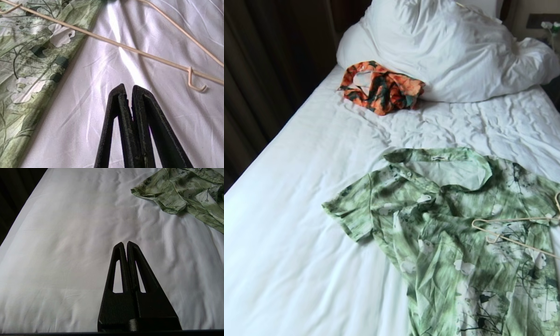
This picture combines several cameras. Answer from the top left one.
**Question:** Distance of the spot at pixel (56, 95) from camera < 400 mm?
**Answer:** yes

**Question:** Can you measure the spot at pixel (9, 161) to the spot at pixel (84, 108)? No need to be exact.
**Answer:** approximately 103 mm

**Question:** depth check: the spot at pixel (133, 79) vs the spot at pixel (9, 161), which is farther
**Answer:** the spot at pixel (133, 79)

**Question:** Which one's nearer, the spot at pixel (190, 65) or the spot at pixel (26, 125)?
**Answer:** the spot at pixel (26, 125)

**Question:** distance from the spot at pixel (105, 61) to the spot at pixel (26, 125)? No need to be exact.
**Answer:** approximately 135 mm

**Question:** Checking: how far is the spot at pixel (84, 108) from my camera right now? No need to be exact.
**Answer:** approximately 322 mm

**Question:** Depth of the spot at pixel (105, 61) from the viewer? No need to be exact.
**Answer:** approximately 366 mm

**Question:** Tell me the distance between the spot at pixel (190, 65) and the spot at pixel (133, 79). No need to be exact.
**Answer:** approximately 85 mm

